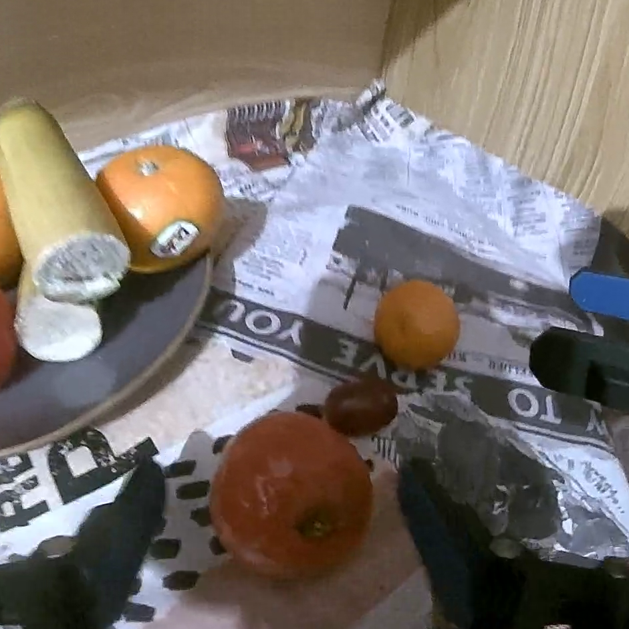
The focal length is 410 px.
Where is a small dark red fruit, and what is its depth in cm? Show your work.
Position in the image: (360, 404)
Endpoints: (346, 381), (377, 432)
Size in the image = sqrt((377 - 346)^2 + (432 - 381)^2) = 60 px
Real size ≈ 2.2 cm
Depth = focal length * real size / size in the image = 410 * 2.2 / 60 = 15.0 cm
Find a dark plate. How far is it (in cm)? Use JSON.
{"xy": [123, 376], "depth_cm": 14.4}
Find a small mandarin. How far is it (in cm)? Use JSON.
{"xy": [415, 324], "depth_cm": 15.7}
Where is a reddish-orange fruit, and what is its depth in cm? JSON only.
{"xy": [293, 496], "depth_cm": 9.4}
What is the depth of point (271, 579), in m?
0.114
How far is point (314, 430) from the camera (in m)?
0.111
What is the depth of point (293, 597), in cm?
11.0
